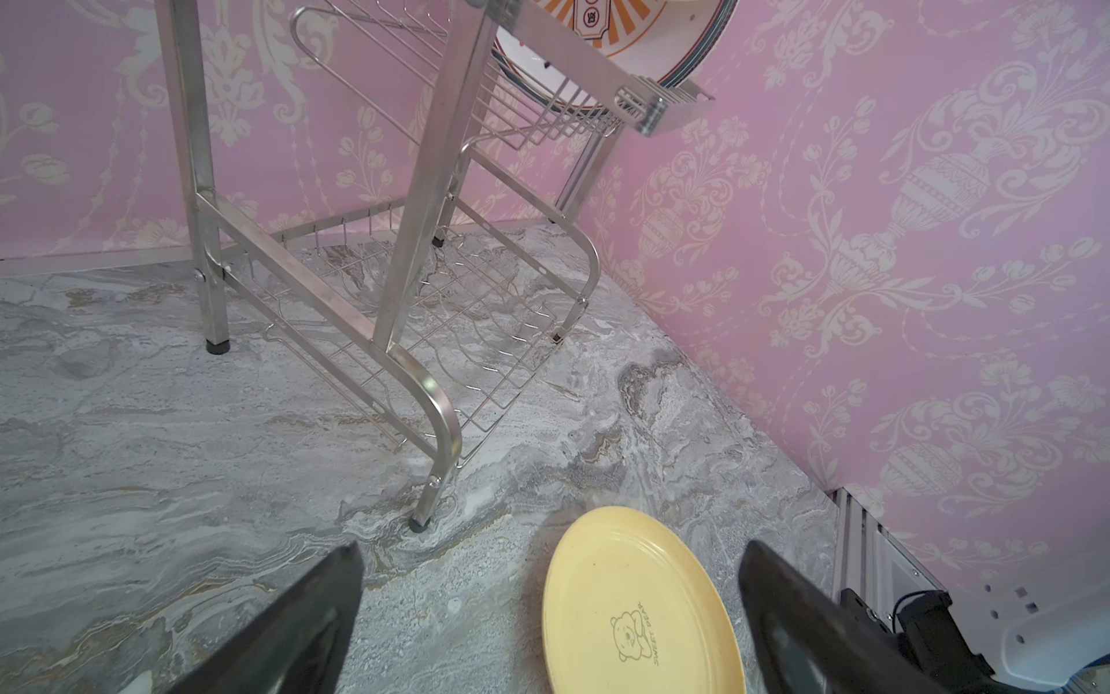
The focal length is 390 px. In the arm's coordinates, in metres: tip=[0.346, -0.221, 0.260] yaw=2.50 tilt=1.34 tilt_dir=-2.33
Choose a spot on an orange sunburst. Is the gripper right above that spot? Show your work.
Orange sunburst: pixel (600, 29)
Where the gripper would land: below the picture
Error right in the picture: about 0.007 m
Error up in the picture: about 0.346 m
Picture right, in the arm's axes = (cos(yaw), sin(yaw)) = (cos(2.50), sin(2.50)) = (-0.801, 0.598)
Picture up, in the arm's axes = (-sin(yaw), cos(yaw)) = (-0.598, -0.801)
Move = error right * picture right + error up * picture up = 0.007 * (-0.801, 0.598) + 0.346 * (-0.598, -0.801) = (-0.213, -0.273) m
Goal = tip + move = (0.346, -0.221) + (-0.213, -0.273) = (0.133, -0.494) m
Distance to move = sqrt((-0.213)^2 + (-0.273)^2) = 0.346 m
Lined up (within 0.02 m)? 0.346 >= 0.02, so no
